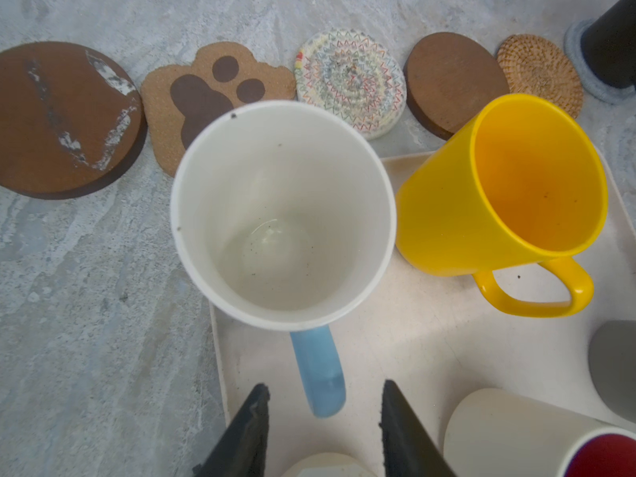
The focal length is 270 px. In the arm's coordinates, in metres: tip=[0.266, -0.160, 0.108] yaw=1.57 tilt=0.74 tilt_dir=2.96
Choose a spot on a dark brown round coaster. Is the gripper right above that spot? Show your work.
Dark brown round coaster: at (49, 121)
Spot straight below the gripper: (314, 392)
Offset right in the image ≈ -0.169 m
Offset up in the image ≈ 0.146 m
Image right, in the arm's axes = (cos(yaw), sin(yaw)) = (cos(1.57), sin(1.57)) = (0.001, 1.000)
Image up, in the arm's axes = (-sin(yaw), cos(yaw)) = (-1.000, 0.001)
Move = offset right × image right + offset up × image up = -0.169 × (0.001, 1.000) + 0.146 × (-1.000, 0.001) = (-0.146, -0.169) m
Goal = tip + move = (0.266, -0.160) + (-0.146, -0.169) = (0.120, -0.329) m
Length of the move = √((-0.146)² + (-0.169)²) = 0.223 m
Lined up (within 0.02 m)? 0.223 ≥ 0.02, so no
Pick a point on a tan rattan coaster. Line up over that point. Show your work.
Tan rattan coaster: at (540, 72)
Spot straight below the gripper: (314, 392)
Offset right in the image ≈ 0.257 m
Offset up in the image ≈ 0.266 m
Image right, in the arm's axes = (cos(yaw), sin(yaw)) = (cos(1.57), sin(1.57)) = (0.001, 1.000)
Image up, in the arm's axes = (-sin(yaw), cos(yaw)) = (-1.000, 0.001)
Move = offset right × image right + offset up × image up = 0.257 × (0.001, 1.000) + 0.266 × (-1.000, 0.001) = (-0.266, 0.257) m
Goal = tip + move = (0.266, -0.160) + (-0.266, 0.257) = (0.000, 0.097) m
Length of the move = √((-0.266)² + 0.257²) = 0.370 m
Lined up to begin with (within 0.02 m)? 0.370 ≥ 0.02, so no
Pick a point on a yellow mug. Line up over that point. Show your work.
Yellow mug: at (540, 221)
Spot straight below the gripper: (314, 392)
Offset right in the image ≈ 0.142 m
Offset up in the image ≈ 0.079 m
Image right, in the arm's axes = (cos(yaw), sin(yaw)) = (cos(1.57), sin(1.57)) = (0.001, 1.000)
Image up, in the arm's axes = (-sin(yaw), cos(yaw)) = (-1.000, 0.001)
Move = offset right × image right + offset up × image up = 0.142 × (0.001, 1.000) + 0.079 × (-1.000, 0.001) = (-0.079, 0.142) m
Goal = tip + move = (0.266, -0.160) + (-0.079, 0.142) = (0.187, -0.018) m
Length of the move = √((-0.079)² + 0.142²) = 0.162 m
Lined up to begin with (within 0.02 m)? 0.162 ≥ 0.02, so no
